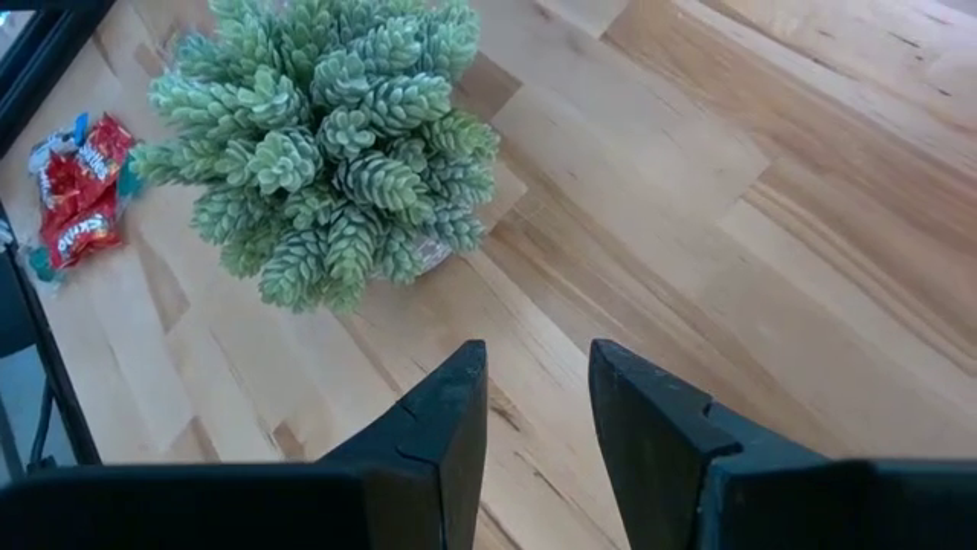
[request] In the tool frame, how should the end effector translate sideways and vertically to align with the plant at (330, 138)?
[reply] Left by 7.0 centimetres, up by 3.9 centimetres.
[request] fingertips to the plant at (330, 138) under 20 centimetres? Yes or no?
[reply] Yes.
